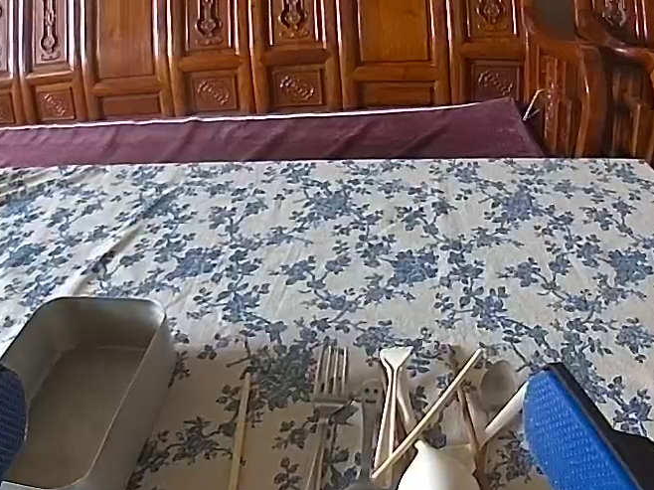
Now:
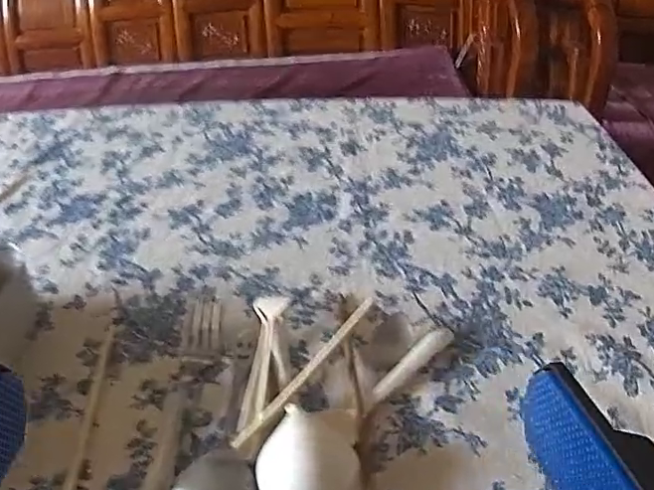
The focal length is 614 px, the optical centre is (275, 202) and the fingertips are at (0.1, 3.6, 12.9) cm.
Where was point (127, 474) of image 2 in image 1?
out of view
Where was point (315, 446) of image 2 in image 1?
[444, 476]
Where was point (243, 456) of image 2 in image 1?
[380, 486]
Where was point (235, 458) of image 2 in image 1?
[374, 488]
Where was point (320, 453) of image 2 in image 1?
[448, 481]
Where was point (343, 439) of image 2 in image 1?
[465, 469]
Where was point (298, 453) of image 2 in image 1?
[431, 481]
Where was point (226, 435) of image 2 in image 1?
[364, 469]
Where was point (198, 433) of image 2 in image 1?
[337, 468]
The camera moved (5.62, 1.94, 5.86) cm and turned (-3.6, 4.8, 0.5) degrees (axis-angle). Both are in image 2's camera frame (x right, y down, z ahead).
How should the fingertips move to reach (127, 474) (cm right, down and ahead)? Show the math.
Match in image 1: out of view, so can't triangulate
Depth by eye ≈ 31.5 cm
Right of the camera ≈ -8.4 cm
Down from the camera ≈ 15.4 cm
Offset = (right, down, depth) - fingertips = (-8.4, 15.4, 31.5) - (0.1, 3.6, 12.9) = (-8.5, 11.8, 18.6) cm
Between the fingers? no
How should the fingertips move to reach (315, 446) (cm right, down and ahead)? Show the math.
Match in image 1: (444, 476)
Lens distortion: too large to triangulate
Depth by eye ≈ 29.5 cm
Right of the camera ≈ 2.0 cm
Down from the camera ≈ 12.5 cm
Offset = (right, down, depth) - fingertips = (2.0, 12.5, 29.5) - (0.1, 3.6, 12.9) = (1.9, 8.9, 16.6) cm
Between the fingers? no
